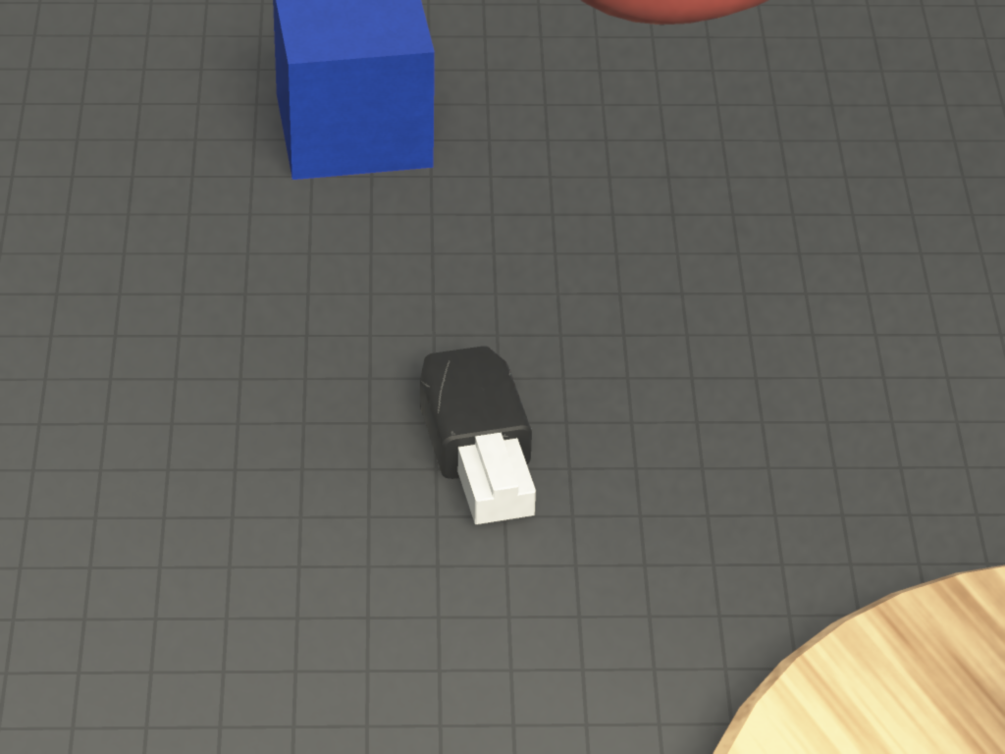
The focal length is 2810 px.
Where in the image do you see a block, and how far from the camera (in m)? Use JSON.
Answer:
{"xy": [354, 85], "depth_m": 0.598}

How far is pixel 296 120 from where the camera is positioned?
0.60m

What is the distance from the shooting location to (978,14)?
2.178ft

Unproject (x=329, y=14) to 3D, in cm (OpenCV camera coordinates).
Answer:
(-3.7, -7.8, 60.4)

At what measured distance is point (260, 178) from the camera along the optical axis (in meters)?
0.61

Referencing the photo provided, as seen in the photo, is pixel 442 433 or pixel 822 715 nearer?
pixel 822 715

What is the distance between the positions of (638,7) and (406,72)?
25.1cm

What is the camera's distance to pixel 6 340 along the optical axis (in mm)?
572

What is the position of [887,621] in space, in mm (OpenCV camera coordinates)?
(69, 44, 501)

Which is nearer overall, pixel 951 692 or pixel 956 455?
pixel 951 692

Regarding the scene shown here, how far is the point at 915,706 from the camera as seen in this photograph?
0.49 m

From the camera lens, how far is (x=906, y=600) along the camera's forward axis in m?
0.51

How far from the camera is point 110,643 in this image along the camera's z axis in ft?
1.68

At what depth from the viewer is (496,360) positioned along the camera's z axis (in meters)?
0.55

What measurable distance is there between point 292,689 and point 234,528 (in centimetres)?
4.2

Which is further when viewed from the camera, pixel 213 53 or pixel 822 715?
pixel 213 53

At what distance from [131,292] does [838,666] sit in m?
0.18

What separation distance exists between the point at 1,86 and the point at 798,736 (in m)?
0.26
